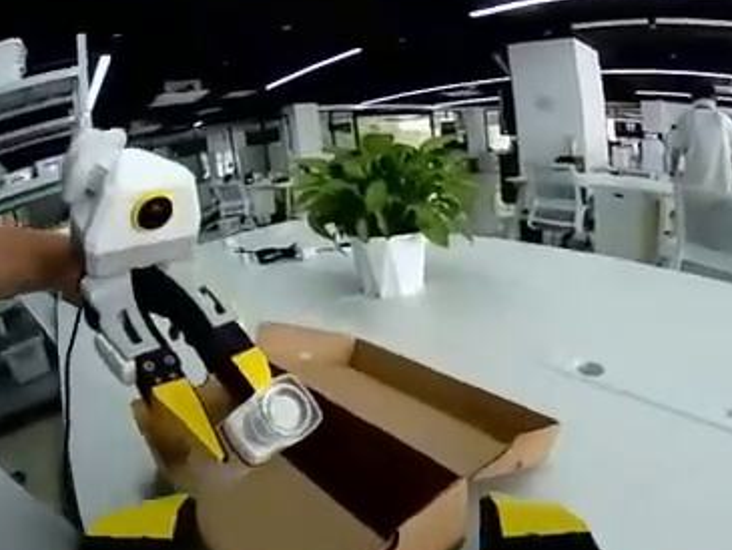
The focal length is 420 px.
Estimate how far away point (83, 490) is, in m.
0.39
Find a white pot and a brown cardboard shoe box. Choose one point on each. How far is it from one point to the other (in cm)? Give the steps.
White pot: pixel (390, 263), depth ≈ 81.3 cm
Brown cardboard shoe box: pixel (323, 534), depth ≈ 32.6 cm
Offset in the image plane ≈ 30.9 cm
Depth offset = 81.3 - 32.6 = 48.7 cm
Straight-line distance = √(offset in the image plane² + depth offset²) = √(30.9² + 48.7²) = 57.7 cm
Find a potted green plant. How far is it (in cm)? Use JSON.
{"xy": [396, 197], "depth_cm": 75.4}
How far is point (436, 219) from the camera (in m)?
0.76
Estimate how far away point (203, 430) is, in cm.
19.4
